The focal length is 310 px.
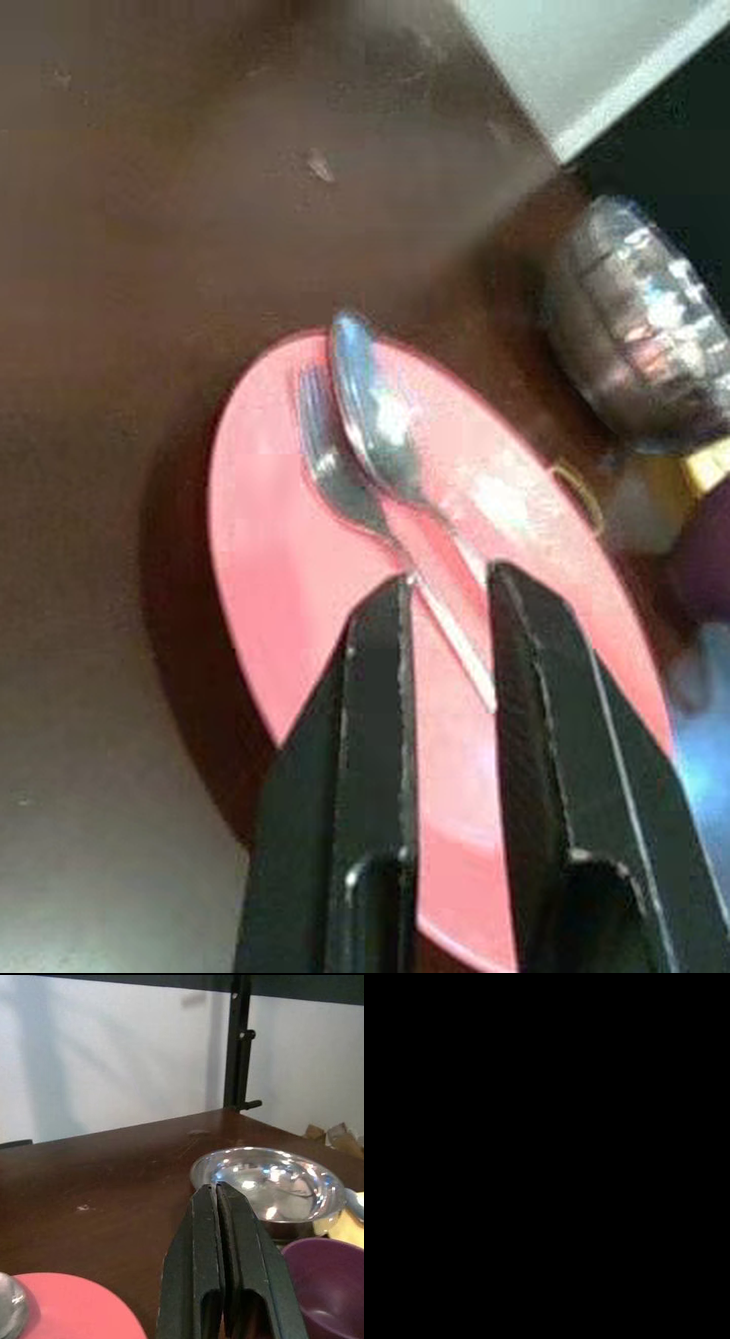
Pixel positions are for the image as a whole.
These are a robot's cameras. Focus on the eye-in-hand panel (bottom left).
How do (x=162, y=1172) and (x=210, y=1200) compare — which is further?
(x=162, y=1172)

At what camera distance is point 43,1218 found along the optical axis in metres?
0.387

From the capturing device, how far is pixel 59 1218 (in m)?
0.386

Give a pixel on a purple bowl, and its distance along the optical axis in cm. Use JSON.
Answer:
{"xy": [351, 1286], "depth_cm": 25.3}

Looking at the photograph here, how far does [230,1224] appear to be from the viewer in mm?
81

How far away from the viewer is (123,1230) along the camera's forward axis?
369mm

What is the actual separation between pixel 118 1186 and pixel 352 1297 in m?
0.323

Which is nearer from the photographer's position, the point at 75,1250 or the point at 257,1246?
the point at 257,1246

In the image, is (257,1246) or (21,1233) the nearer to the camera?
(257,1246)

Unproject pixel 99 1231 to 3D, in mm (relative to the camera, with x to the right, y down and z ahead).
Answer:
(-100, 90, 366)

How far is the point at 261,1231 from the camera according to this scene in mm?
80

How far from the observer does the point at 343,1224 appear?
1.167 feet

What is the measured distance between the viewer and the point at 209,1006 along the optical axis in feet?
3.310

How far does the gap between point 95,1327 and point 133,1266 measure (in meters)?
0.081

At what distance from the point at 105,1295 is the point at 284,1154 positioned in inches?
11.38

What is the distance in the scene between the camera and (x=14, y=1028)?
0.754 meters

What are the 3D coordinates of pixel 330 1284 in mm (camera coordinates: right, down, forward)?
(127, 110, 260)

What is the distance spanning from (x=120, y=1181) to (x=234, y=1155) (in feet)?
0.587
